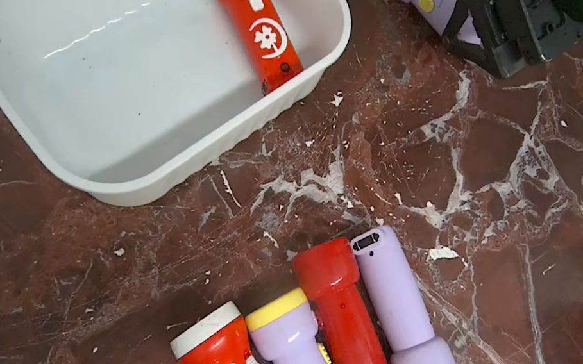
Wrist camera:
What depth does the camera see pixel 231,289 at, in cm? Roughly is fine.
Somewhere near 32 cm.

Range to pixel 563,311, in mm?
I'd say 366 mm.

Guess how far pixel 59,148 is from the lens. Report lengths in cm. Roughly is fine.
It's roughly 33 cm from the lens.

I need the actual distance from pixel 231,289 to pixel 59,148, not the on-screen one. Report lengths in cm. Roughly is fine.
Close to 16 cm.

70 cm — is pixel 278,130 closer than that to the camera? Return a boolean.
True

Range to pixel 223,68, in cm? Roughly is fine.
Somewhere near 38 cm.

